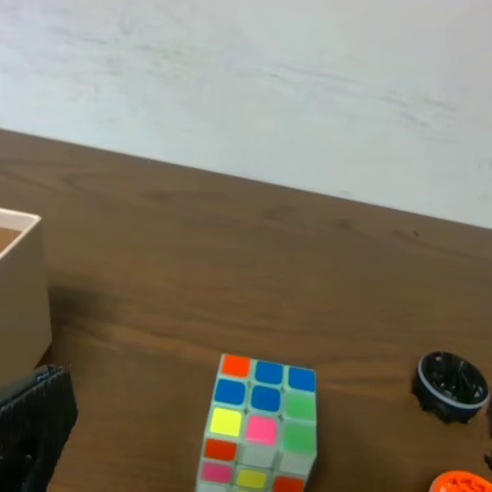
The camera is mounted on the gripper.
- How far off are the gripper fingertips from the colourful puzzle cube located at (x=258, y=455)?
a. 70 millimeters b. 192 millimeters c. 98 millimeters d. 137 millimeters
- d
